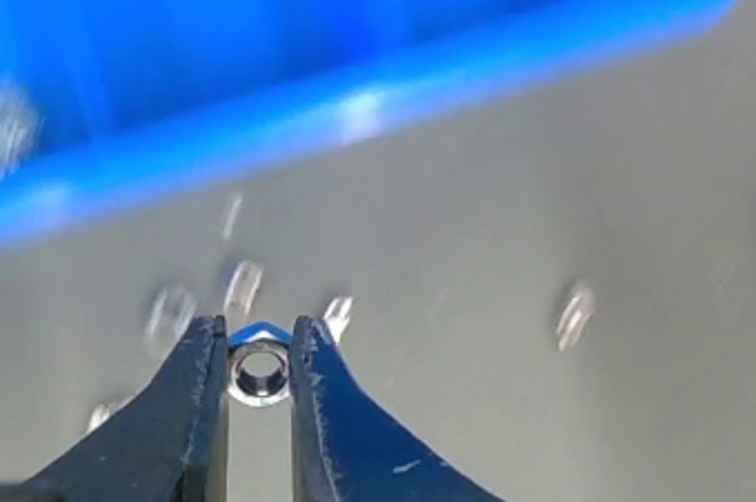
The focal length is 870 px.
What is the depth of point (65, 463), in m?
0.086
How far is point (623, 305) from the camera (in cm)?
31.2
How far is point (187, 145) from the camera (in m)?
0.208
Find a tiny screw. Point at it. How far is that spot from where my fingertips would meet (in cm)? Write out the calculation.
Where the fingertips would meet: pixel (259, 339), depth ≈ 14.9 cm
Tiny screw: pixel (577, 309), depth ≈ 31.0 cm
Forward = object depth - fingertip depth = 31.0 - 14.9 = 16.1 cm
Right of the fingertips ≈ 11.5 cm
Down from the fingertips ≈ 1.0 cm
Total distance = √(forward² + right² + down²) = √(16.1² + 11.5² + 1.0²) = 19.8 cm
